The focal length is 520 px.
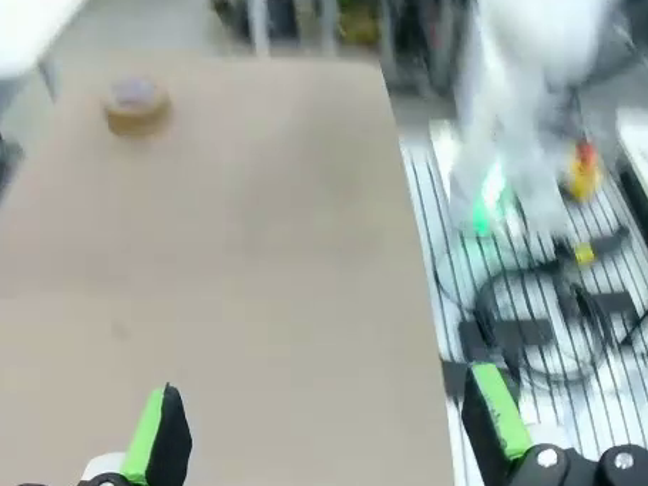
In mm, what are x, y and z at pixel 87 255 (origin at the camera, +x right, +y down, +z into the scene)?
(-302, 17, 613)

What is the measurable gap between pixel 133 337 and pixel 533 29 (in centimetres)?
63.8

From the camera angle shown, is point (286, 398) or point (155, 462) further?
point (286, 398)

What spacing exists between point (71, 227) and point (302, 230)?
31.5cm

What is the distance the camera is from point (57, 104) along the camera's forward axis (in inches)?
32.31

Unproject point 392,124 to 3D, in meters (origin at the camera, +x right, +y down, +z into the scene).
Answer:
(0.112, -0.191, 0.820)

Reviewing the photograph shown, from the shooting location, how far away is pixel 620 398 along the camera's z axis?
2.223 ft

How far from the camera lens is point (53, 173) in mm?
708

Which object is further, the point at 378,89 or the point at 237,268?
the point at 378,89

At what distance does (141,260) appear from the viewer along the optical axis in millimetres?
616

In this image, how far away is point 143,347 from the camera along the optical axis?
1.762ft

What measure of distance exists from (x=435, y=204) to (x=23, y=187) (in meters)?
0.697

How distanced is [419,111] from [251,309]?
202.3 centimetres

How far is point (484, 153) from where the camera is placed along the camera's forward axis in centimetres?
82.7

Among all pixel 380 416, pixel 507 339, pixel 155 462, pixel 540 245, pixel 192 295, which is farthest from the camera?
pixel 540 245

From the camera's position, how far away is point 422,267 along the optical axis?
636 millimetres

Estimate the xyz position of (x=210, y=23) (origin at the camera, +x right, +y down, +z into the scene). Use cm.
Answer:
(-67.9, -133.7, 289.3)

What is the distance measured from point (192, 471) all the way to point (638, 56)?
13.033 ft

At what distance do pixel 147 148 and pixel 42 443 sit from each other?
466 millimetres

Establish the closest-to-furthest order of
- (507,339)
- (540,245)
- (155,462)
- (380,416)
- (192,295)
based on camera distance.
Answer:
(155,462) < (380,416) < (192,295) < (507,339) < (540,245)

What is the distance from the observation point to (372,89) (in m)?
0.882

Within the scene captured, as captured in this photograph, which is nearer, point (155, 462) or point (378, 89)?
point (155, 462)

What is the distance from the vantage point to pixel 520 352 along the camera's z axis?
2.338ft
